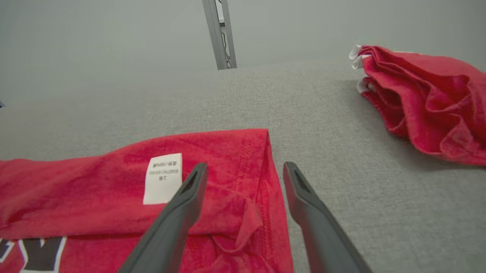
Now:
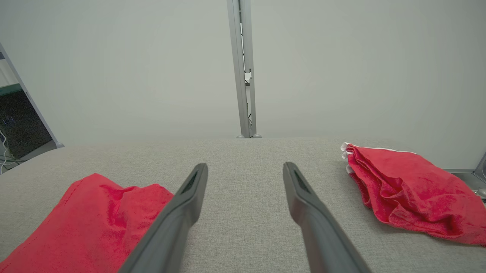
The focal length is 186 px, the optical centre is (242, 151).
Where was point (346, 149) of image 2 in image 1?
[359, 53]
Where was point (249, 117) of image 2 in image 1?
[226, 51]
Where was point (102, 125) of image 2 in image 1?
[50, 80]
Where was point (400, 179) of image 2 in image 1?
[463, 77]
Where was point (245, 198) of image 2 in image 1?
hidden
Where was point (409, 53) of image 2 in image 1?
out of view
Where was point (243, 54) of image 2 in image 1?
out of view
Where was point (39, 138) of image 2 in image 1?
out of view
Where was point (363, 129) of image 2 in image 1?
hidden
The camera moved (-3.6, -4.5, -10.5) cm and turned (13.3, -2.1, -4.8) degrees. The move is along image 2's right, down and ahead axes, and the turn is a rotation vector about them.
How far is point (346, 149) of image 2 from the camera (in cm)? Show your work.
In image 1: (359, 53)
Lens distortion: small
With the camera's turn undone = (359, 53) rotated by (-13.3, 2.1, 4.8) degrees = (364, 111)
Disparity in y = 111 - 149 = -38 px
Pixels from centre = 111 - 151 = -40 px
Depth = (focal length · move down - pixels from centre · move ahead) / disparity = (186 · (-4.5) - (-40) · (-10.5)) / (-38) = (-837 - 420) / (-38) = -1257 / (-38) = 33.1 cm
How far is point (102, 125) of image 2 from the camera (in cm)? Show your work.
In image 1: (50, 80)
Lens distortion: too large to triangulate
Depth by eye ≈ 88.8 cm
